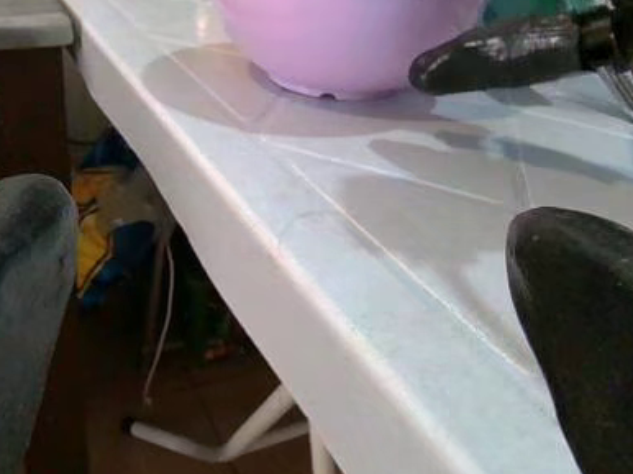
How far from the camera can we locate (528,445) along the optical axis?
146 millimetres

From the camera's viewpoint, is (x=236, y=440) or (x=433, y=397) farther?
(x=236, y=440)

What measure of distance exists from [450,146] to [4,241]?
0.241 metres

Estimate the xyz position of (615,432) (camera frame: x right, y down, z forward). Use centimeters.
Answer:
(3.3, 2.1, 7.9)

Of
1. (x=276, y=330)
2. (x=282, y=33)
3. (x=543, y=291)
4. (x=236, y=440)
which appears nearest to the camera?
(x=543, y=291)

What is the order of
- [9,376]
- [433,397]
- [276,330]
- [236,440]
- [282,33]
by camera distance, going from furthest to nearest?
[236,440], [282,33], [276,330], [433,397], [9,376]

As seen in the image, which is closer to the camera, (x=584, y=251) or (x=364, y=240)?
(x=584, y=251)

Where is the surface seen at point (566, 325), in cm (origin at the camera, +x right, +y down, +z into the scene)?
(3.1, 1.1, 8.8)

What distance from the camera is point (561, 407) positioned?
0.090 meters

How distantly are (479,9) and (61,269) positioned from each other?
0.249 meters

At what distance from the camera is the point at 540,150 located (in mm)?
301

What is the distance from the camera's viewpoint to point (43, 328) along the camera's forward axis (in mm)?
84

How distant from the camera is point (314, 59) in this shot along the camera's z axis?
297 millimetres

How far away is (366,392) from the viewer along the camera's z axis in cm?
17.0

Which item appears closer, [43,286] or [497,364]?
[43,286]

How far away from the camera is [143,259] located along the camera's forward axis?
883 mm

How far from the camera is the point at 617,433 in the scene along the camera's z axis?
79 millimetres

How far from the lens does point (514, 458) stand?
14.4cm

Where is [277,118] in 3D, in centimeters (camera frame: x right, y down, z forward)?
(-1.8, -5.4, 30.0)

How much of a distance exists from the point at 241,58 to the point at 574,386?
32.2 centimetres

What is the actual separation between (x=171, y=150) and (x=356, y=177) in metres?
0.085

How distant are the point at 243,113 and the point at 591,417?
23.9 centimetres

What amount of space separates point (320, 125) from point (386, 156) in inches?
1.51
